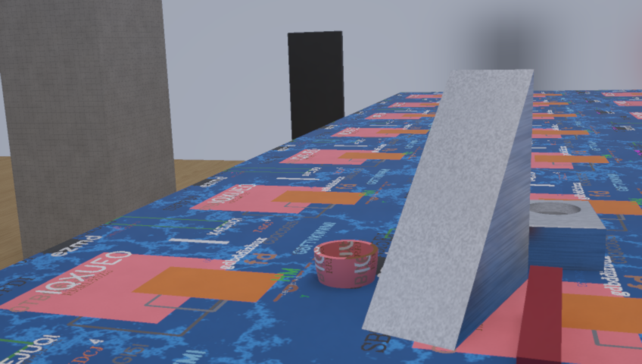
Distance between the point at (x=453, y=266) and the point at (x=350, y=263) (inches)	2.5
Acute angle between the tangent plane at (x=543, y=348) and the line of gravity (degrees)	90
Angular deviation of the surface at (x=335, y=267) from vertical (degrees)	4
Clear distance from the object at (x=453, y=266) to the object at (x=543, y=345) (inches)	0.5
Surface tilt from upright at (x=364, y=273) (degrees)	8
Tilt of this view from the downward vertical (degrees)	79
